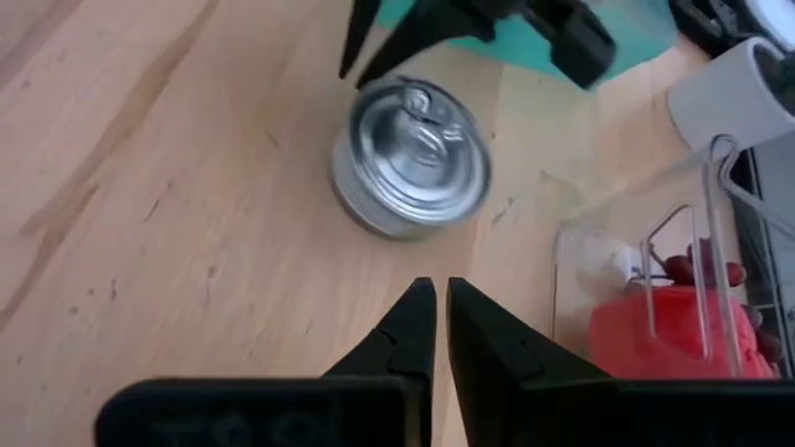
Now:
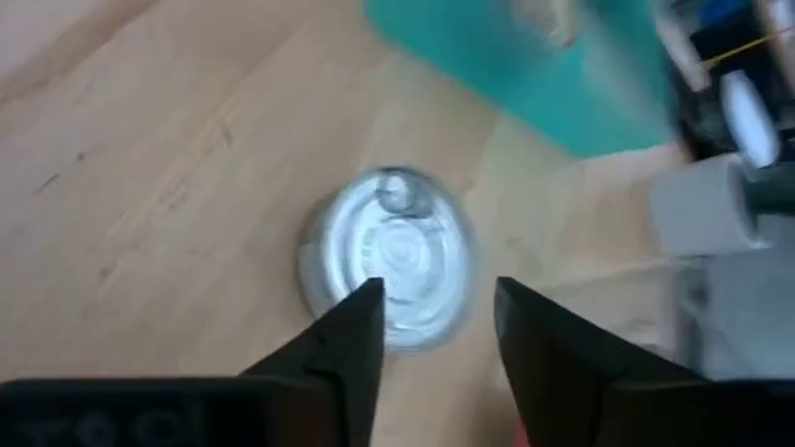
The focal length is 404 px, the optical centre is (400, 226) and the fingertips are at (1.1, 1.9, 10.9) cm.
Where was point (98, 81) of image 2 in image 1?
[165, 122]
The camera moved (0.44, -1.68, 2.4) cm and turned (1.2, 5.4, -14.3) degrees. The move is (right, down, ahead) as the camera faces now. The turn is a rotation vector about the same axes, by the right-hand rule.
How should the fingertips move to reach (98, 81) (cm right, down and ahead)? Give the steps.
Match in image 1: (165, 122)
Lens distortion: small
Without the rotation = (165, 122) rotated by (-1.2, -5.4, 14.3) degrees = (148, 63)
Shift in x = 148 - 98 = 50 px
Pixels from centre = 148 - 400 = -252 px
Depth = (focal length * move right - pixels from centre * move ahead) / shift = (404 * 0.44 - (-252) * 2.4) / 50 = (177.76 - (-604.8)) / 50 = 782.56 / 50 = 15.7 cm
Right of the camera ≈ -11.9 cm
Down from the camera ≈ -5.7 cm
Offset = (right, down, depth) - fingertips = (-11.9, -5.7, 15.7) - (1.1, 1.9, 10.9) = (-13.0, -7.6, 4.8) cm
Between the fingers? no
